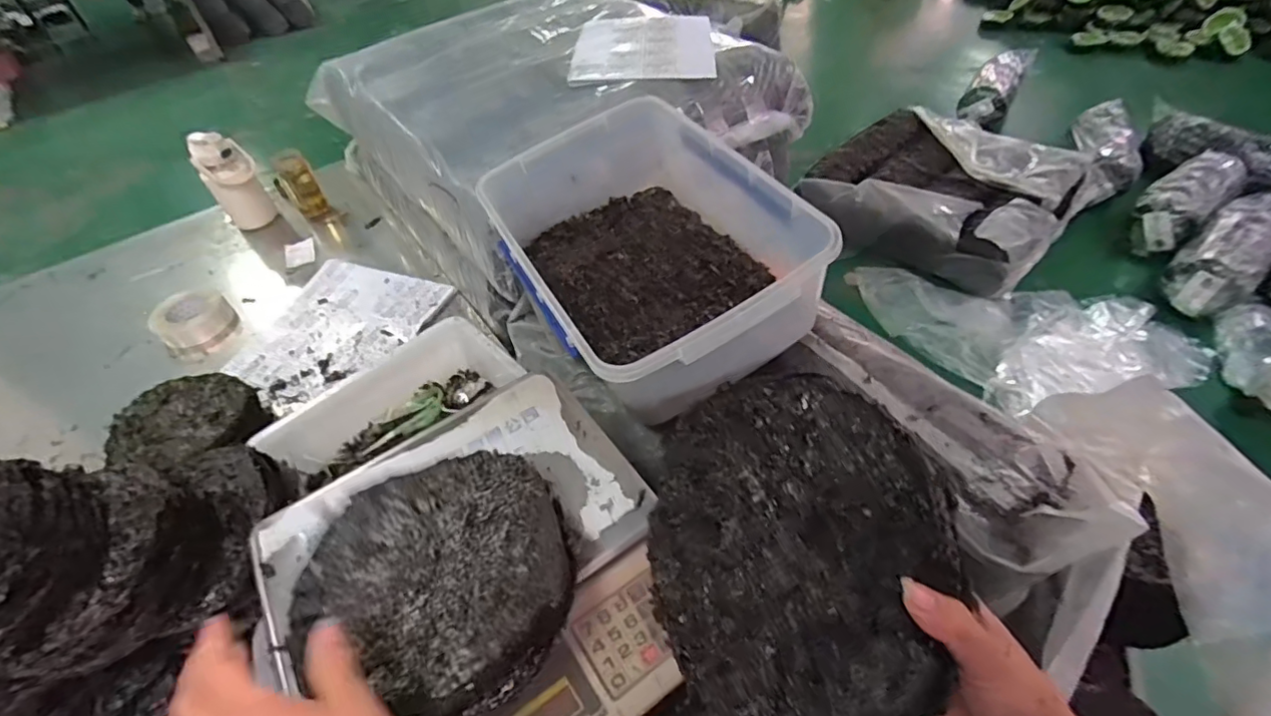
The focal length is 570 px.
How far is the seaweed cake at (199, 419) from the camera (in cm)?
91.8
